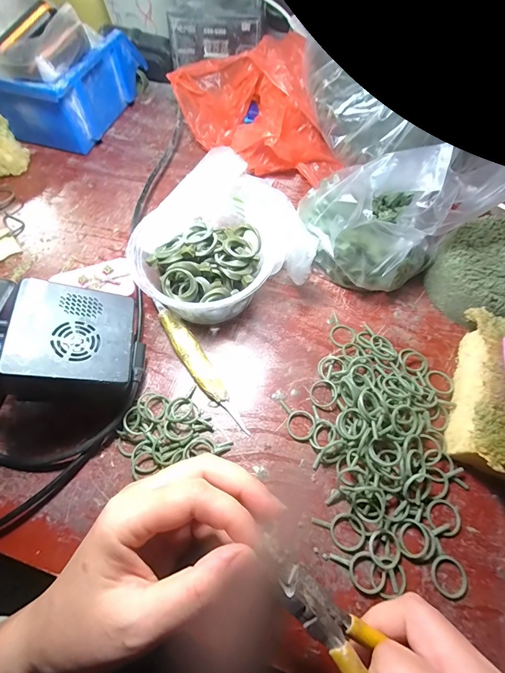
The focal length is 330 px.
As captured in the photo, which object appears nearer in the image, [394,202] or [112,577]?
[112,577]

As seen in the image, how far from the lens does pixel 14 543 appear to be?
21.7cm

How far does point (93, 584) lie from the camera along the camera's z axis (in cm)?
15.4

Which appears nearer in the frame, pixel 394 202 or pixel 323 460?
pixel 323 460

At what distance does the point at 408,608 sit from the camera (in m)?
0.170

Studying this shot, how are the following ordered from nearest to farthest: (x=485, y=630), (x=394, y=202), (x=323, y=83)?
(x=485, y=630) < (x=394, y=202) < (x=323, y=83)

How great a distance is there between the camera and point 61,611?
0.154 metres

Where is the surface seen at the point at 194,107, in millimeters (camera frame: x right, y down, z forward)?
(-70, -276, 395)

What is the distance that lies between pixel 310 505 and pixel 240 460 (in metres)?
0.058

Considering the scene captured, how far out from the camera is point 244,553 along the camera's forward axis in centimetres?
16.3

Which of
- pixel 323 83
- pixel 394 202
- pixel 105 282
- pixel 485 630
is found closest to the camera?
pixel 485 630

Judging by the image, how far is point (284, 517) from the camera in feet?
0.746

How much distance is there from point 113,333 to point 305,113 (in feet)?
1.163

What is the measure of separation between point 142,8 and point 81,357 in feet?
1.633

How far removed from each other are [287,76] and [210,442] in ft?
1.336

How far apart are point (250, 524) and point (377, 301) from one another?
227 mm

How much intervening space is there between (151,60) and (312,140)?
26.8 centimetres

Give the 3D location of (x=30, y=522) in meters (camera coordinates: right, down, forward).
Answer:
(-0.152, 0.127, 0.223)

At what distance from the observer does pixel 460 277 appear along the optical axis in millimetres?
279

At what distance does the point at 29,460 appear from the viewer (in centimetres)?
23.8

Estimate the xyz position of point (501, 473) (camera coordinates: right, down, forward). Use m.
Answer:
(0.160, 0.088, 0.210)

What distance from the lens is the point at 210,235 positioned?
275 mm

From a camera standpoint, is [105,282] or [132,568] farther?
[105,282]
